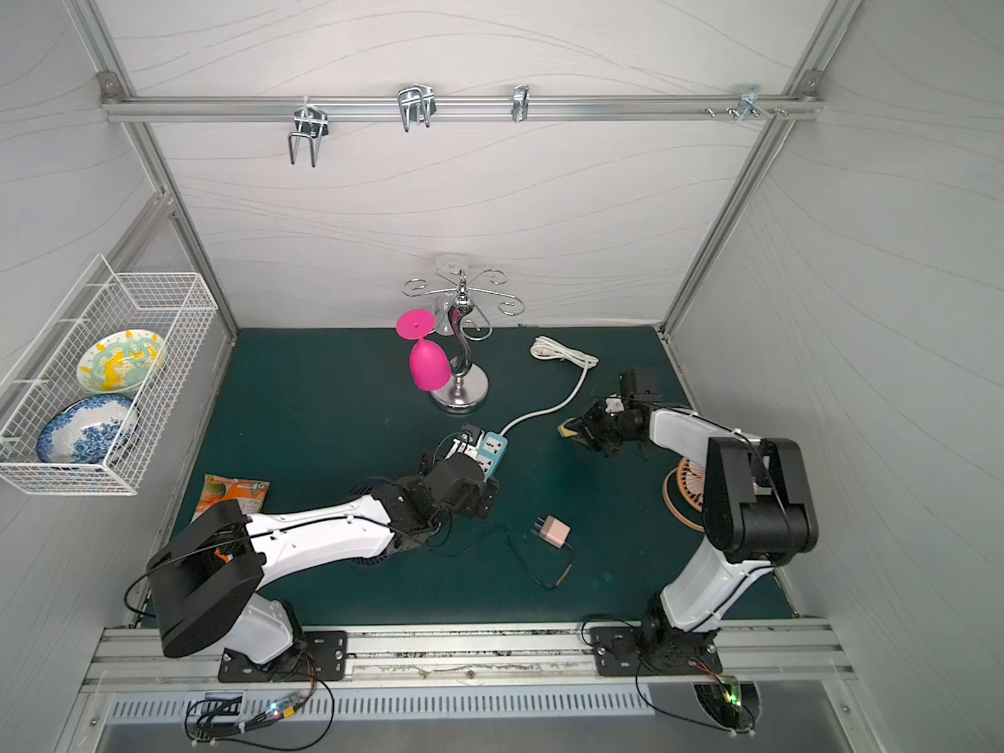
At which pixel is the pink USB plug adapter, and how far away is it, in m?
(552, 528), 0.866 m
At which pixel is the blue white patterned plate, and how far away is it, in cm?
(83, 431), 63.5 cm
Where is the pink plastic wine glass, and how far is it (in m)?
(430, 366), 0.933 m
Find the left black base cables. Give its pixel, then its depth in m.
(199, 730), 0.687 m
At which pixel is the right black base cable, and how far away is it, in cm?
(646, 702), 69.8 cm
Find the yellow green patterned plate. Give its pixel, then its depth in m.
(120, 362), 0.717 m
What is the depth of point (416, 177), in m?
0.95
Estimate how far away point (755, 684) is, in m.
0.72
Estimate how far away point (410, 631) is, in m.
0.78
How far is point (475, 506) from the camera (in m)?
0.74
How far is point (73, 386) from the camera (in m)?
0.67
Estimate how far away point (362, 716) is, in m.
0.70
